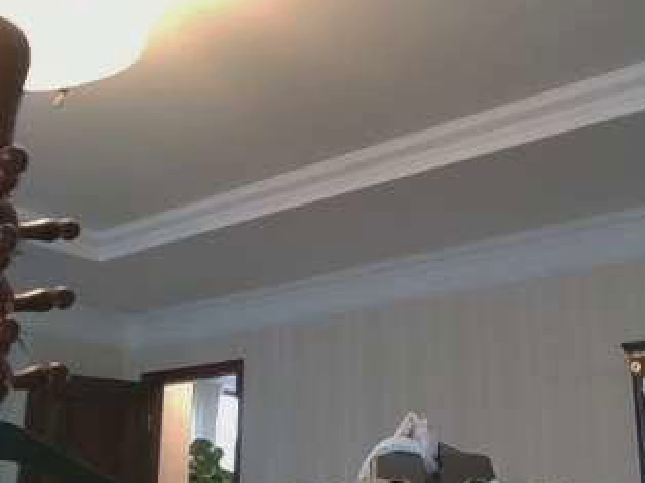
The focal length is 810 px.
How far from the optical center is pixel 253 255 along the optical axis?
4.315 meters

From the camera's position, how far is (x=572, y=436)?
3.537 m

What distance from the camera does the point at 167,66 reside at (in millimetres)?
2772

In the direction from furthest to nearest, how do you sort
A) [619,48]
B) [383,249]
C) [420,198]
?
[383,249]
[420,198]
[619,48]

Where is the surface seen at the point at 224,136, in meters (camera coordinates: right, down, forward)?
(-0.382, -0.414, 3.265)

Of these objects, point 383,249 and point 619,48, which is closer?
point 619,48

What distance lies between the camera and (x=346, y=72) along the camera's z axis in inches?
109.62

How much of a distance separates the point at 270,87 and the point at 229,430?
275.8 cm

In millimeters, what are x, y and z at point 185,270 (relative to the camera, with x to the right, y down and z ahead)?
(-750, 163, 4539)

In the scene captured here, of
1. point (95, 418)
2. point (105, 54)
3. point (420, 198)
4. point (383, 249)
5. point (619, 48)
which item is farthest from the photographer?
point (95, 418)

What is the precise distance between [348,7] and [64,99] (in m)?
1.167

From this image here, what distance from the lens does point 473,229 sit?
3.842 m

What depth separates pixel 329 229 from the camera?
386.2cm

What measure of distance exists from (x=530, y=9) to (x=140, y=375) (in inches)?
157.53

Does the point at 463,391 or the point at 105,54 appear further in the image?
the point at 463,391

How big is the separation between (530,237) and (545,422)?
2.970ft

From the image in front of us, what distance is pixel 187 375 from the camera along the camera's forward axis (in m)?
5.233

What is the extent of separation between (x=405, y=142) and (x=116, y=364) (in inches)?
123.60

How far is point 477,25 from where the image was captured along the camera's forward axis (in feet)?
8.173

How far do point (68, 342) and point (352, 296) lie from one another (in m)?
1.979

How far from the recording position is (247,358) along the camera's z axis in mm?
4953

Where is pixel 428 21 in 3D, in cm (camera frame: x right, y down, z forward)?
(32.6, -67.0, 247.5)
